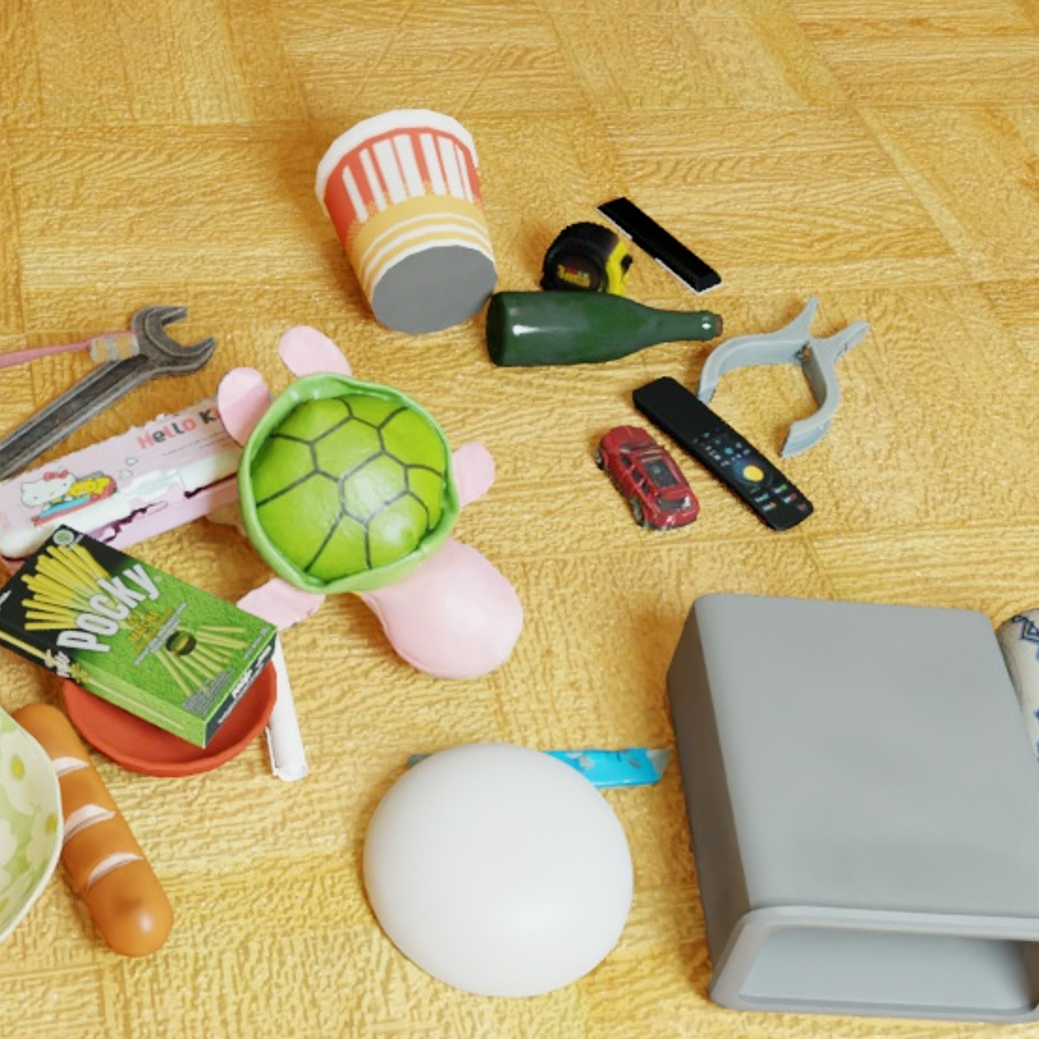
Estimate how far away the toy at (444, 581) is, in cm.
103.7
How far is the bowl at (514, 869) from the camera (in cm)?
93.6
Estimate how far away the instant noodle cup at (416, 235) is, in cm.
126.8
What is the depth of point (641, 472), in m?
1.153
